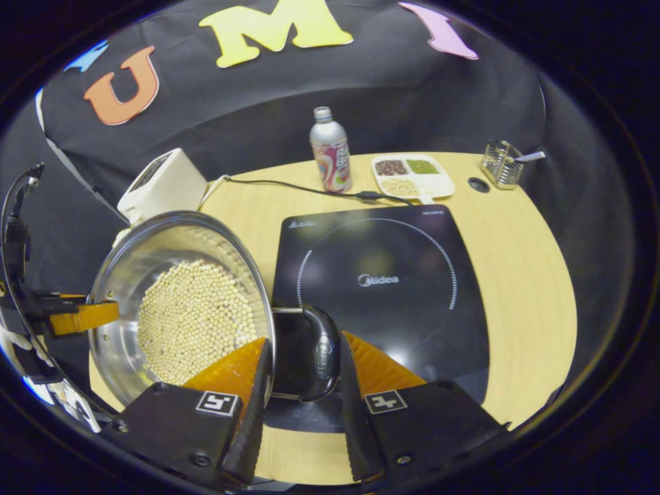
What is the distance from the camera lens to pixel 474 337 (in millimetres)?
198

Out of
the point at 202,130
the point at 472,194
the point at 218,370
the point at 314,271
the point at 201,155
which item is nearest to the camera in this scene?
the point at 218,370

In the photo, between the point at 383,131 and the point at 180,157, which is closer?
the point at 180,157

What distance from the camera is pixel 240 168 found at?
0.60 meters

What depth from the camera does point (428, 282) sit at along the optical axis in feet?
0.80

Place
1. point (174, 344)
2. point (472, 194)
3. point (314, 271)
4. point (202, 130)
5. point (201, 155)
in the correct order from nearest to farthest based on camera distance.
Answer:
1. point (174, 344)
2. point (314, 271)
3. point (472, 194)
4. point (202, 130)
5. point (201, 155)

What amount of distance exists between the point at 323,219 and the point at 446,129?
0.51 metres

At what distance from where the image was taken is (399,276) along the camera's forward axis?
251mm

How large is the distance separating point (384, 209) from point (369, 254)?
89mm

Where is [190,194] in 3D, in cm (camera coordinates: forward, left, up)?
(46.2, 34.2, 15.4)

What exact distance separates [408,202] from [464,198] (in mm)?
136

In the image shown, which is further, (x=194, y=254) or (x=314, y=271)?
(x=314, y=271)

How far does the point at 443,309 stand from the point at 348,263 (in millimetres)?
133

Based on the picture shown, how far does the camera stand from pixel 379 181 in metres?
0.42

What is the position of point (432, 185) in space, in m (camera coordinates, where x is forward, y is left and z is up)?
(0.396, -0.207, 0.140)

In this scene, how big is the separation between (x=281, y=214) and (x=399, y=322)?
0.32 metres

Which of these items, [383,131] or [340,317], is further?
[383,131]

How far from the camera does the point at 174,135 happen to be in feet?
1.44

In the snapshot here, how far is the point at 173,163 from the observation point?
0.40 metres

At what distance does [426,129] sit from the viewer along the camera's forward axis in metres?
0.50

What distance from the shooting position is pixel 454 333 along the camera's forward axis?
0.20 metres

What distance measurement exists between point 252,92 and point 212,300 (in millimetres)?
525

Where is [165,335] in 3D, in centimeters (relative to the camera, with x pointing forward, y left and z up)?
(18.2, 18.3, -11.5)
